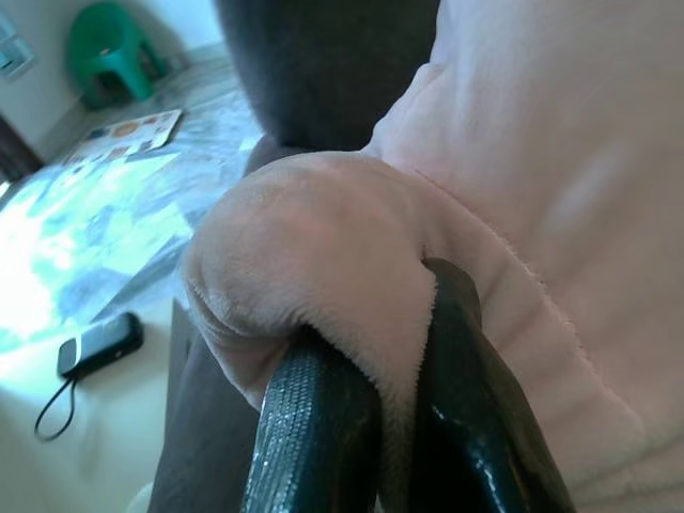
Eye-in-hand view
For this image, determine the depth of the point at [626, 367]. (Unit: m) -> 0.087 meters.
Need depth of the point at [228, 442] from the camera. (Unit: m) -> 0.295 meters.
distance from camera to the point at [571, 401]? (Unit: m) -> 0.086 meters.
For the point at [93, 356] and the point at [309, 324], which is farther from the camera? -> The point at [93, 356].
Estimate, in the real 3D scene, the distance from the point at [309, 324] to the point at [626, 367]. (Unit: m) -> 0.068 meters.
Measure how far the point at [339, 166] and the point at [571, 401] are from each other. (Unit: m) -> 0.065 meters.
